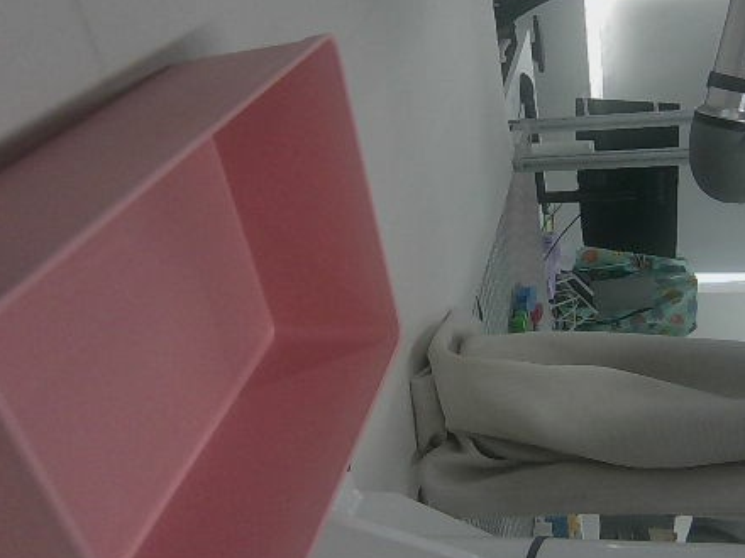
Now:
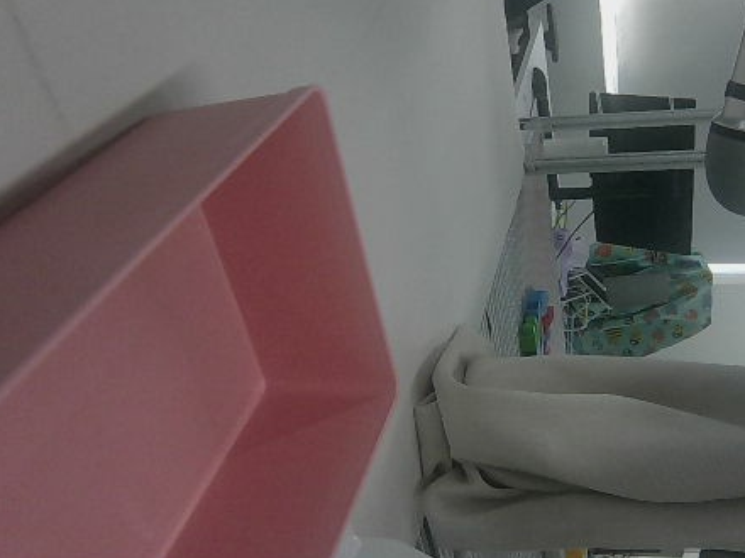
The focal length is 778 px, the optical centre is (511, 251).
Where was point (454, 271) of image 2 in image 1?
[447, 254]
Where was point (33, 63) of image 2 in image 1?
[74, 0]
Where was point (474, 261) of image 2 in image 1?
[466, 248]
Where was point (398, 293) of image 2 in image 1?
[395, 267]
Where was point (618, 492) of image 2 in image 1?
[608, 459]
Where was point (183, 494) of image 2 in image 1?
[201, 422]
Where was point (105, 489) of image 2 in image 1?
[133, 403]
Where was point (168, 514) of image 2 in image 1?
[187, 438]
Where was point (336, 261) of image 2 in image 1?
[344, 206]
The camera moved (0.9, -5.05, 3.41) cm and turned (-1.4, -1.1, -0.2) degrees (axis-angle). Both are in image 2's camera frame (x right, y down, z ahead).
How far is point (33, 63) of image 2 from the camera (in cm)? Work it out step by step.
In image 1: (74, 0)
Lens distortion: small
Corrected for the turn = (74, 0) rotated by (1.4, 1.1, 0.2) degrees = (91, -20)
Shift in y = -20 - 63 = -83 px
Pixels from centre = -20 - 251 = -271 px
Depth = (focal length × move down - pixels from centre × move ahead) / shift = (778 × (-5.05) - (-271) × 3.41) / (-83) = (-3928.9 - (-924.11)) / (-83) = -3004.79 / (-83) = 36.2 cm
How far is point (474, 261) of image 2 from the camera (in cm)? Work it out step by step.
In image 1: (466, 248)
Lens distortion: small
Corrected for the turn = (466, 248) rotated by (1.4, 1.1, 0.2) degrees = (481, 229)
Shift in y = 229 - 261 = -32 px
Pixels from centre = 229 - 251 = -22 px
Depth = (focal length × move down - pixels from centre × move ahead) / shift = (778 × (-5.05) - (-22) × 3.41) / (-32) = (-3928.9 - (-75.02)) / (-32) = -3853.88 / (-32) = 120.4 cm
